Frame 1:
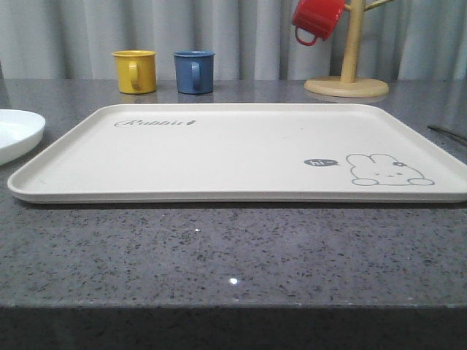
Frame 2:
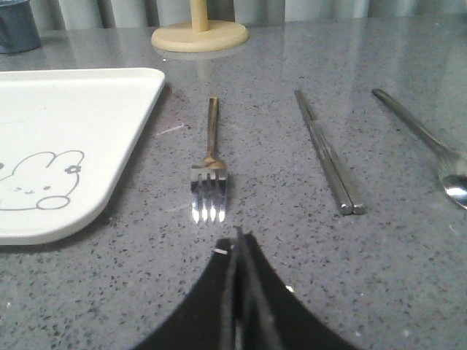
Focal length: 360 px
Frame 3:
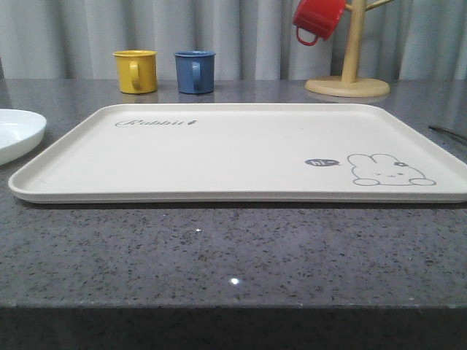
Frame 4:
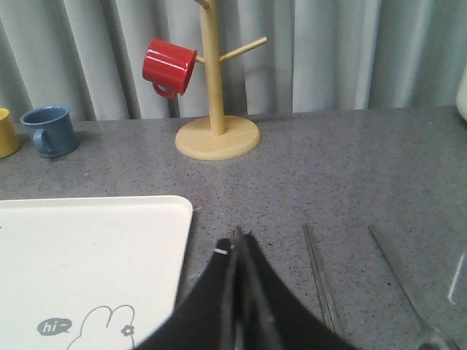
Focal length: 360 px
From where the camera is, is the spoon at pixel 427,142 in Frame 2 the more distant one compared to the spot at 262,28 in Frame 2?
Nope

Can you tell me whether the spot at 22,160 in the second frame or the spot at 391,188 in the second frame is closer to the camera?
The spot at 391,188 in the second frame, it seems.

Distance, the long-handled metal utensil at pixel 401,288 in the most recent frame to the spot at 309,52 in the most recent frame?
roughly 434 millimeters

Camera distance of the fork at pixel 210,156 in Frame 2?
I'd estimate 264 millimeters.

